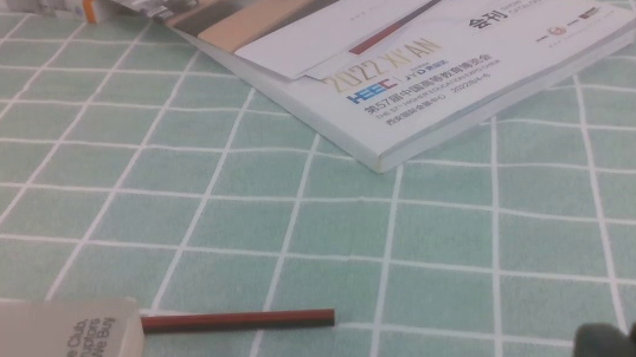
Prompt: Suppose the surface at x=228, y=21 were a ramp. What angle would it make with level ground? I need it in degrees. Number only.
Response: 2

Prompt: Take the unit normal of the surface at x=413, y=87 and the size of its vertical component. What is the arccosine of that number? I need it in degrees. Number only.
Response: 1

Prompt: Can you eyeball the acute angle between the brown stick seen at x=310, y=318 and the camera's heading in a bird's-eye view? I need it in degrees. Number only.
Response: 87

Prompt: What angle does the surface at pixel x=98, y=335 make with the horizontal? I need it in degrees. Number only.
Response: 3

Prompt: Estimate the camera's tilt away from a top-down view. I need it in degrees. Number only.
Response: 54

